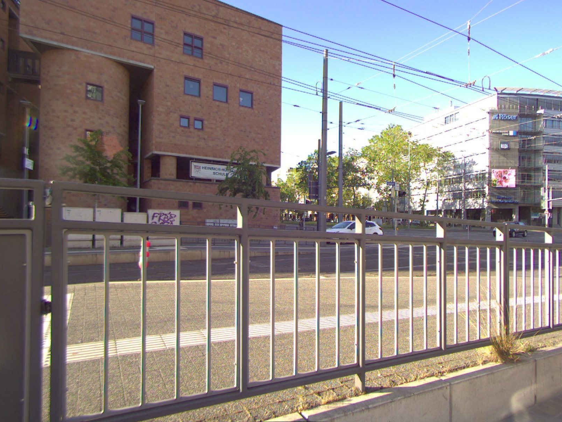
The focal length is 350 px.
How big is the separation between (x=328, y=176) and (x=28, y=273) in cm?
6271

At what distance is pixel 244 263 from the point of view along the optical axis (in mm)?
10250

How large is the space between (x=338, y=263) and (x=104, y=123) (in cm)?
2375

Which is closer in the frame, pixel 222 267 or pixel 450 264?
pixel 222 267

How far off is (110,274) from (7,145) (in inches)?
1401

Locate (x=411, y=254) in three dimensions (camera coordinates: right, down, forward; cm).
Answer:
(497, 160, 1294)

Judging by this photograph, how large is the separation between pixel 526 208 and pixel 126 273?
78144mm

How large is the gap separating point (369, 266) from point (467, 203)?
69236 millimetres

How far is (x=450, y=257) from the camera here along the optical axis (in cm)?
1212

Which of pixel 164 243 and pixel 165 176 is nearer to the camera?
pixel 164 243

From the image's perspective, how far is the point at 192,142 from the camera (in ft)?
98.7

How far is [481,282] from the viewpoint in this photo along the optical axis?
610cm

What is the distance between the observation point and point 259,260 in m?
10.8

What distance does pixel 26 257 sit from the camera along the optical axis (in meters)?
9.28

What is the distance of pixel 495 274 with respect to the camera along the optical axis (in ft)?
25.3

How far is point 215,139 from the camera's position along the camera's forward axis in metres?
31.2

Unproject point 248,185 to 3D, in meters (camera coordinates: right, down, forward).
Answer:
(-2.35, -1.79, 25.29)

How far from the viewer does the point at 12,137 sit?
3479 cm

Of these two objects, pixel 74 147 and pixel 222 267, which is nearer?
pixel 222 267

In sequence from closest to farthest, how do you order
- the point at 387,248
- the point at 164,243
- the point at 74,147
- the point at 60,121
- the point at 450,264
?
the point at 450,264, the point at 164,243, the point at 387,248, the point at 74,147, the point at 60,121

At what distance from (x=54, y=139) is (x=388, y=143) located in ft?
184

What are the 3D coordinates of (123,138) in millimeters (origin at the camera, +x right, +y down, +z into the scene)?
(-12743, -5682, 28621)

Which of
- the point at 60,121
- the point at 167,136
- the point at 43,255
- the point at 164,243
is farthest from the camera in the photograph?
the point at 167,136
